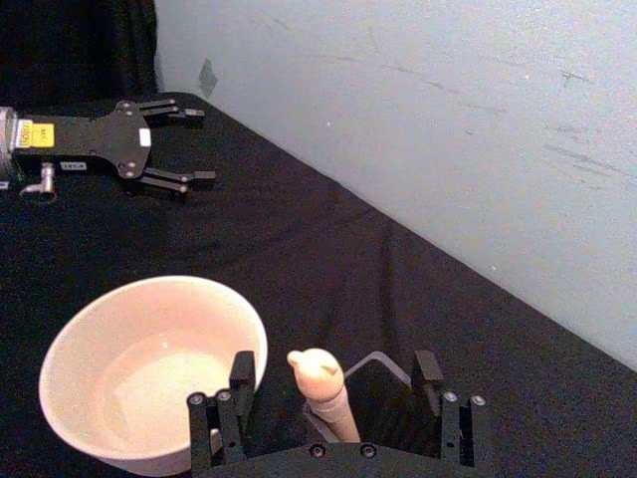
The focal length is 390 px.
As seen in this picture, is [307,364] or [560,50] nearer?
[307,364]

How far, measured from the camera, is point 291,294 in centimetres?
39.2

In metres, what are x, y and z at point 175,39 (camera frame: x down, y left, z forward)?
(-0.410, 0.288, 0.797)

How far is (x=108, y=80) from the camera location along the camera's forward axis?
868 millimetres

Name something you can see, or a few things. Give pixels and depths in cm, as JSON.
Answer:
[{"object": "knob", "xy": [317, 373], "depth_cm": 14.6}]

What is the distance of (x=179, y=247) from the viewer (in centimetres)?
43.0

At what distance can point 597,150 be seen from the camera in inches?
13.05

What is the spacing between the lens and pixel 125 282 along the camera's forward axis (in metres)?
0.381

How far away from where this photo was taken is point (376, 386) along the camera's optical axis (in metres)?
0.200

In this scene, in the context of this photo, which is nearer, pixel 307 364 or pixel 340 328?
pixel 307 364

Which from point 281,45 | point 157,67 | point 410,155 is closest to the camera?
point 410,155

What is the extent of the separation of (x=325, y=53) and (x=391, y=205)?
0.723 ft

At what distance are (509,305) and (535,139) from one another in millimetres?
168

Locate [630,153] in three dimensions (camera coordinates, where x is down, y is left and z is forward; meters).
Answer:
(-0.069, -0.256, 0.316)

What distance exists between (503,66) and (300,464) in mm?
388

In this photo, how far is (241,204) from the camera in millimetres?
507

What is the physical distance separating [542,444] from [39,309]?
430 millimetres

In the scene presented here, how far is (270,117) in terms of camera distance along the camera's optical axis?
0.652 meters
